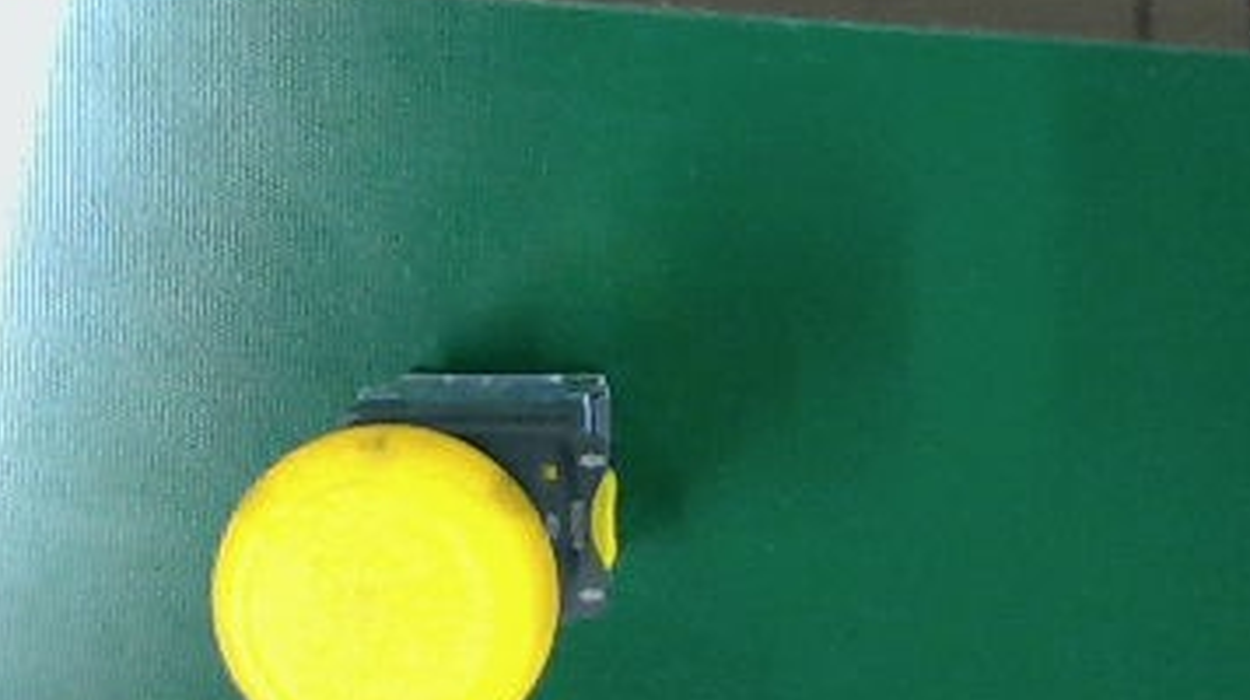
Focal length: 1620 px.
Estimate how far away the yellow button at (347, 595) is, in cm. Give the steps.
Actual size ~ 4.0 cm
Opposite edges: (215, 595), (558, 595)
Apparent size = 558 - 215 = 343 px
Distance = focal length * actual size / apparent size = 1620 * 4.0 / 343 = 18.9 cm
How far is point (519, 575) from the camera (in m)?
0.189
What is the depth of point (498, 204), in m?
0.248
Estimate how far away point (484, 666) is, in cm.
18.6
